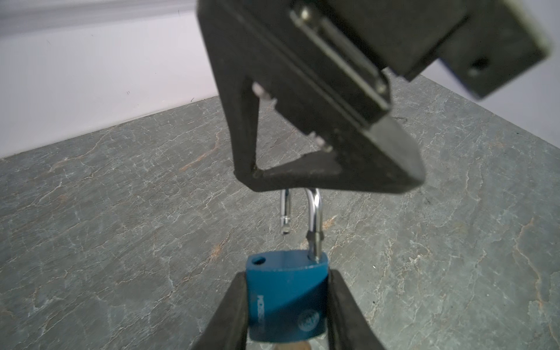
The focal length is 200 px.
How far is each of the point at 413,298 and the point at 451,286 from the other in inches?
2.22

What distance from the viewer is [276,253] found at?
9.6cm

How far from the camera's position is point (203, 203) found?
323mm

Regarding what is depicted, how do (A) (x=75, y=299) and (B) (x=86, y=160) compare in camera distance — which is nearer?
(A) (x=75, y=299)

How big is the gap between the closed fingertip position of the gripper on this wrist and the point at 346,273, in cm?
20.4

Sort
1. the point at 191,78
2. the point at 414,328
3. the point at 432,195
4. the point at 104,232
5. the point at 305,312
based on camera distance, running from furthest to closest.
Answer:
the point at 191,78 > the point at 432,195 > the point at 104,232 > the point at 414,328 > the point at 305,312

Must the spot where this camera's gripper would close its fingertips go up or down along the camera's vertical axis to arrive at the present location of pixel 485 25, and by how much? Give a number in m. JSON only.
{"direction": "up", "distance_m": 0.078}

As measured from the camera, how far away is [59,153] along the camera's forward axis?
1.264ft

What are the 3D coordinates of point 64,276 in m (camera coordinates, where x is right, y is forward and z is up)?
(-0.287, 0.258, -0.128)

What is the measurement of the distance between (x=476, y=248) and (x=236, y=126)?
38.4cm

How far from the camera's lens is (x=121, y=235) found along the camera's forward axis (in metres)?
0.29

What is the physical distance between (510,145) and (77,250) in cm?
79.5

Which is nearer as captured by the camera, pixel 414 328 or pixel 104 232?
pixel 414 328

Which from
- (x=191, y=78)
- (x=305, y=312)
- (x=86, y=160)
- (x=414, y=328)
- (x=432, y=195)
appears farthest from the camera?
(x=191, y=78)

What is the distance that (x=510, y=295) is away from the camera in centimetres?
25.0

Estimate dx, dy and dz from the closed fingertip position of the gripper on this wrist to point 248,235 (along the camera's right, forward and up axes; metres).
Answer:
(-0.051, 0.198, -0.036)

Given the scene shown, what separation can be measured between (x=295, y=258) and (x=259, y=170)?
4.2cm

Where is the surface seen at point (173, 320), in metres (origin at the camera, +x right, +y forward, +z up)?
(-0.129, 0.231, -0.163)

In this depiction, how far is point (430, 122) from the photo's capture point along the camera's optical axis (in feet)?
1.49

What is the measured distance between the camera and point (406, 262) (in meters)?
0.27

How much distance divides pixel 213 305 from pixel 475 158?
1.705 feet

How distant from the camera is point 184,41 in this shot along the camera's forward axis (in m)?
0.44

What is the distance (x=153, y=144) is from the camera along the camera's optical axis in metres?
0.40

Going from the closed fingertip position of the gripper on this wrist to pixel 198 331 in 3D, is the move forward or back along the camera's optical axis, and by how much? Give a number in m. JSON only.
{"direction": "forward", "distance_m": 0.131}

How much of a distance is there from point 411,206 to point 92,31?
2.077 feet

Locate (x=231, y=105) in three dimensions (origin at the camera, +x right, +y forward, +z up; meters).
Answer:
(-0.017, 0.064, 0.020)

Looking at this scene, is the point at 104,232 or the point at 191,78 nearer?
the point at 104,232
